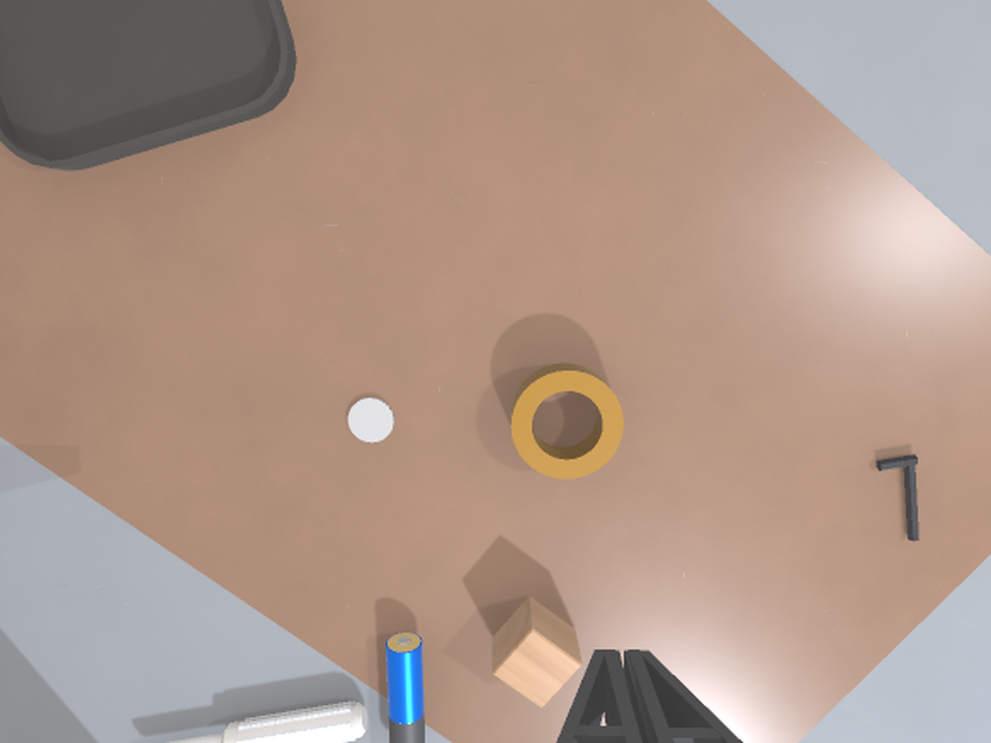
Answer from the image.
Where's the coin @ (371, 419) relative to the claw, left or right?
The answer is left.

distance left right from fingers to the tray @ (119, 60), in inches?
It comes to 7.5 inches to the left.

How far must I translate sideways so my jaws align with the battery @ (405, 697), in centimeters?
My estimate is 7.5 centimeters to the left.

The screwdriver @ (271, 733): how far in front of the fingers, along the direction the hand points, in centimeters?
About 19.3 centimeters.

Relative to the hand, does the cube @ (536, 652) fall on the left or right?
Easy: left.

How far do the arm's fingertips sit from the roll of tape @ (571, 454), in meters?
That's about 0.196 meters.

